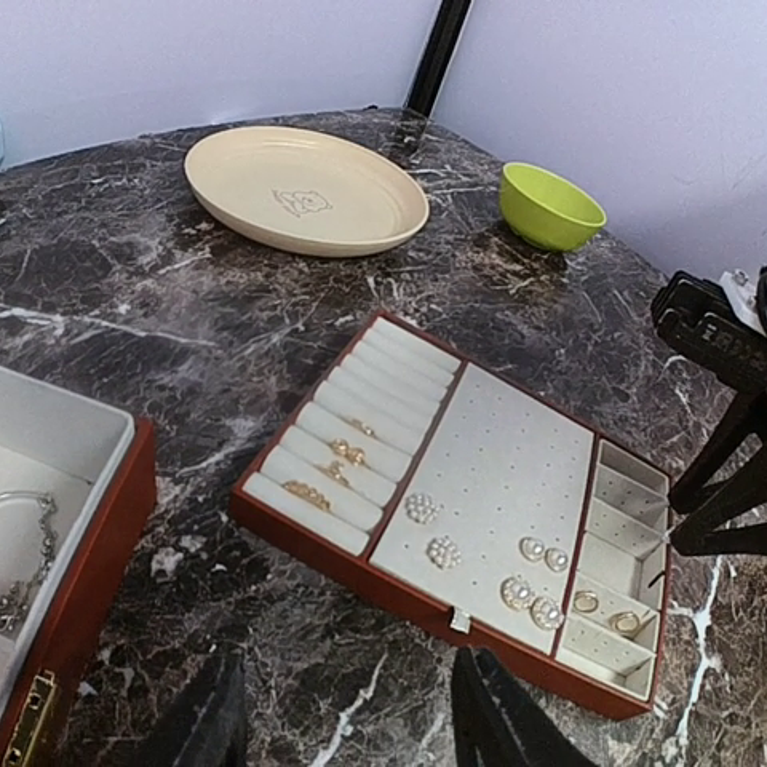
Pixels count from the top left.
1. Would a rightward sideways sweep of the gripper, in the camera's view, be the direction that could clip the tiny silvery earring at [531, 547]?
yes
2. To slide the tiny silvery earring at [531, 547] to the horizontal centre of the photo, which way should it move, left or right?
left
